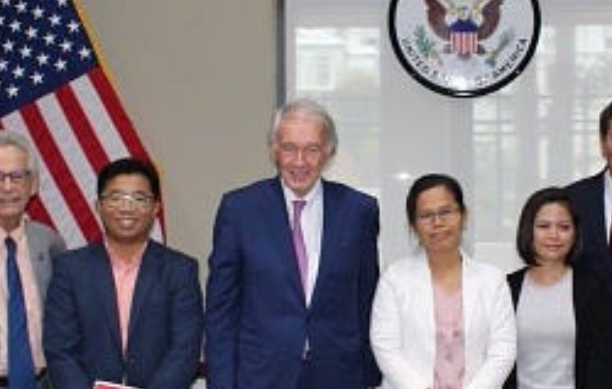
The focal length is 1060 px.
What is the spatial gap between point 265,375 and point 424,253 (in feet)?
1.75

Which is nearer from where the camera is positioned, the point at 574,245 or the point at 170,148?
the point at 574,245

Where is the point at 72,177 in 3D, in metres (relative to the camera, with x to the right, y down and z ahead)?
(-0.79, -0.06, 3.78)

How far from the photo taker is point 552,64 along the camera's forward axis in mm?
3995

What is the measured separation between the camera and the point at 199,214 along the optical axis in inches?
162

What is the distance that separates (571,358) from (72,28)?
209cm

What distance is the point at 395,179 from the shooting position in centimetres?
408

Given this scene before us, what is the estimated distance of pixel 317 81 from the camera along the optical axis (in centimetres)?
410

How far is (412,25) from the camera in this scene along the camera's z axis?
404 cm

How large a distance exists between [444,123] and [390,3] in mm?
497

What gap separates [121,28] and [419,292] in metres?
1.92

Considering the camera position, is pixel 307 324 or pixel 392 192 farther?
pixel 392 192

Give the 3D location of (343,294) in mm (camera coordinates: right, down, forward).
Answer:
(103, 269, 2860)

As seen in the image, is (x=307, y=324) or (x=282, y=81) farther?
(x=282, y=81)

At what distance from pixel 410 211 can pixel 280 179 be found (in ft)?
1.24

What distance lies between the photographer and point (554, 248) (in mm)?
2835

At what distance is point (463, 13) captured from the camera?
399cm

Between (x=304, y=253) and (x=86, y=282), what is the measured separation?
570 millimetres

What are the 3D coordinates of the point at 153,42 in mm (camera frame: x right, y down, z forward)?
(-569, -573, 4168)

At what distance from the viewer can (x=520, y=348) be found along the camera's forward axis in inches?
113

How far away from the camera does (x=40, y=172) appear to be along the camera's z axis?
3.80 m
